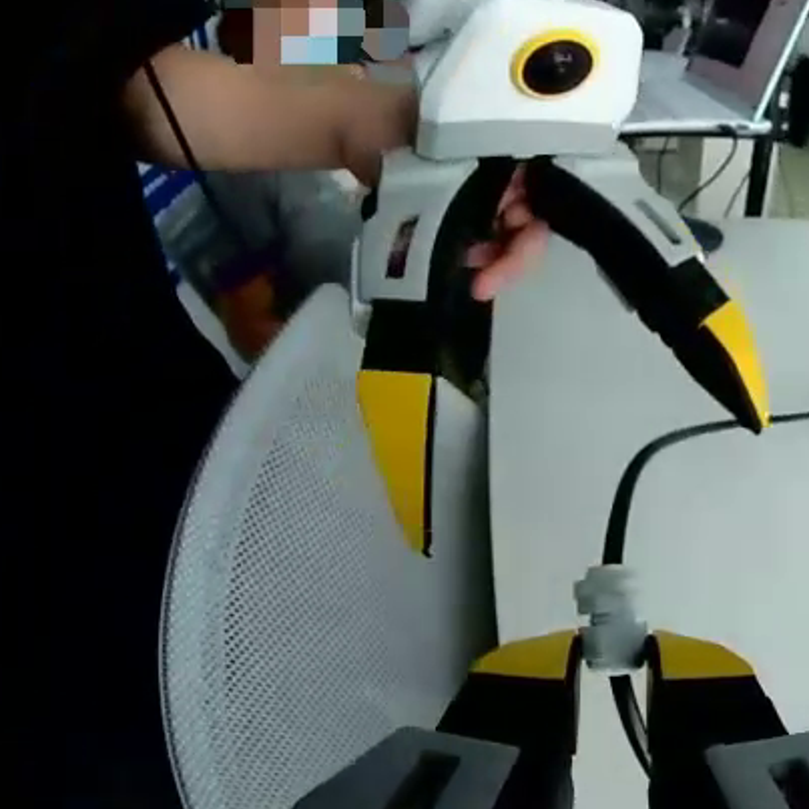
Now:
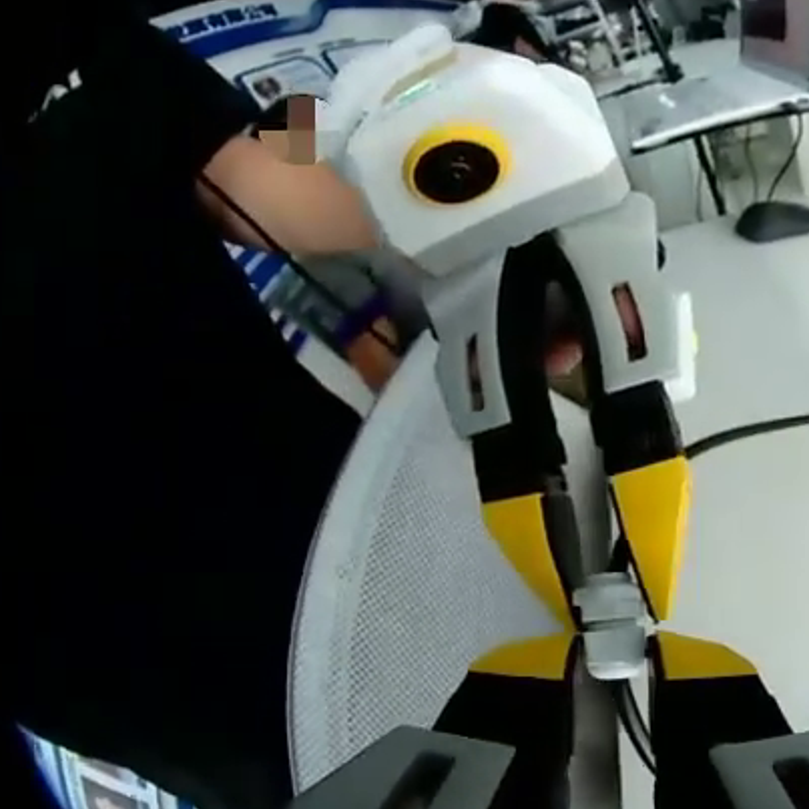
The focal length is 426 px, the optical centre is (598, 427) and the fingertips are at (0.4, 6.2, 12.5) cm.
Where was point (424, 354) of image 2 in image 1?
[320, 308]
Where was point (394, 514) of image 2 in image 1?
[267, 496]
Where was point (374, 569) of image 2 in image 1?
[246, 557]
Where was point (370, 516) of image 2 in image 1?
[243, 496]
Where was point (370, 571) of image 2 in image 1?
[242, 559]
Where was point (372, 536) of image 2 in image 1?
[244, 520]
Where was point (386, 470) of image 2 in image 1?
[263, 443]
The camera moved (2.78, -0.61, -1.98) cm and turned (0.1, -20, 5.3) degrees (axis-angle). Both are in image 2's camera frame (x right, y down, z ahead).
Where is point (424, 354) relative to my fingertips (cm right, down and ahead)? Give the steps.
Match in image 1: (320, 308)
Lens distortion: too large to triangulate
Depth ~ 28.6 cm
Right of the camera ~ -12.5 cm
Down from the camera ~ -5.3 cm
Offset = (right, down, depth) - fingertips = (-12.5, -5.3, 28.6) - (0.4, 6.2, 12.5) = (-12.9, -11.5, 16.1) cm
Between the fingers? no
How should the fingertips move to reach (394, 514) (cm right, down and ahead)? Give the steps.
Match in image 1: (267, 496)
Lens distortion: too large to triangulate
Depth ~ 24.5 cm
Right of the camera ~ -12.9 cm
Down from the camera ~ 5.6 cm
Offset = (right, down, depth) - fingertips = (-12.9, 5.6, 24.5) - (0.4, 6.2, 12.5) = (-13.3, -0.6, 12.0) cm
Between the fingers? no
